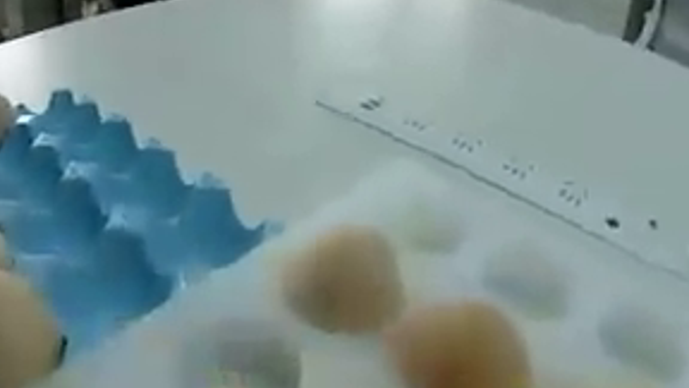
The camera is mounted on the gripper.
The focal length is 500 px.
Query: After a pan to centre the blue egg tray at 96,209 that goes twice as far as needed, on which side of centre does the blue egg tray at 96,209 end up, left or right?
Result: right
Query: Which border of the frame, right or left, lies furthest from the blue egg tray at 96,209?
Result: right
